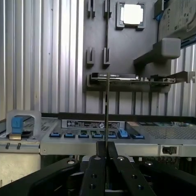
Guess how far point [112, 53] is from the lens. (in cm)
36.9 centimetres
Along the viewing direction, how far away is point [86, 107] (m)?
0.379 metres
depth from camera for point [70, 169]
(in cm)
9.4 centimetres
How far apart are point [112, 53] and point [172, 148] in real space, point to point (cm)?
23.6 centimetres
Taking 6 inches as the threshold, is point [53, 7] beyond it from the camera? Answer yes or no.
Yes
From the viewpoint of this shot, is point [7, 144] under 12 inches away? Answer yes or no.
Yes
